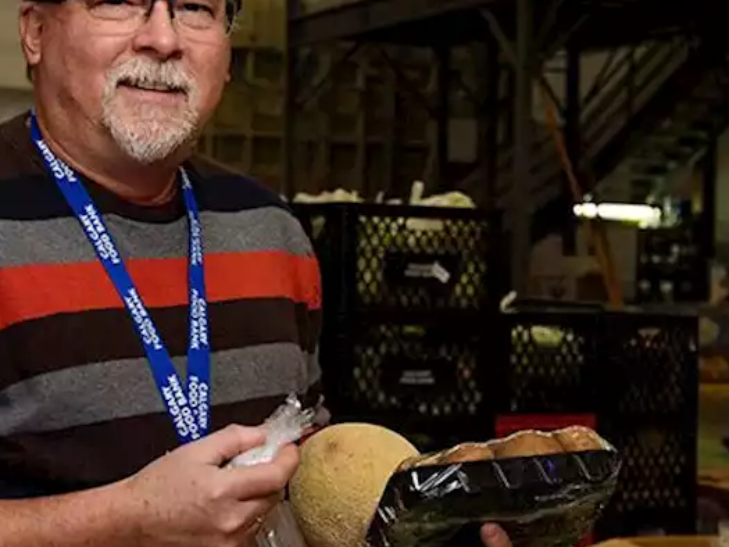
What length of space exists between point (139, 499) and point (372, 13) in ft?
38.1

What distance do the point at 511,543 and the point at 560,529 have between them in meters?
0.06

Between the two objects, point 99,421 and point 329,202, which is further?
point 329,202

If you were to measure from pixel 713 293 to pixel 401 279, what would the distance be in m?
9.84

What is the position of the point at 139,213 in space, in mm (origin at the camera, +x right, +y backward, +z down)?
(-232, -1452, -62)

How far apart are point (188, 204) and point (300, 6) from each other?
12342 mm

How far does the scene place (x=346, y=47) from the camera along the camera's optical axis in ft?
46.3

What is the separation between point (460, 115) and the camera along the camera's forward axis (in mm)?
15284

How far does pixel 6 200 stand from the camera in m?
1.36

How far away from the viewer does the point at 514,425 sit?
405 centimetres

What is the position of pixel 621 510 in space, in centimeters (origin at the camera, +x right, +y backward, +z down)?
(75, -424, 69)

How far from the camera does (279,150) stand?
14495mm

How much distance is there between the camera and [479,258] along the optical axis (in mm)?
4030

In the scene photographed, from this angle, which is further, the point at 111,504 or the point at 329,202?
the point at 329,202

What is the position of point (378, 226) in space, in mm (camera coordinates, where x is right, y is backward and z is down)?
(35, -3892, -128)

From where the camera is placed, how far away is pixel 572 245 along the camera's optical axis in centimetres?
1269

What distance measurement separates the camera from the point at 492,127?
1297cm

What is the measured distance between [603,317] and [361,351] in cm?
84

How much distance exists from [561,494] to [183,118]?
1.71 ft

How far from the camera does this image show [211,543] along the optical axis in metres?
1.19
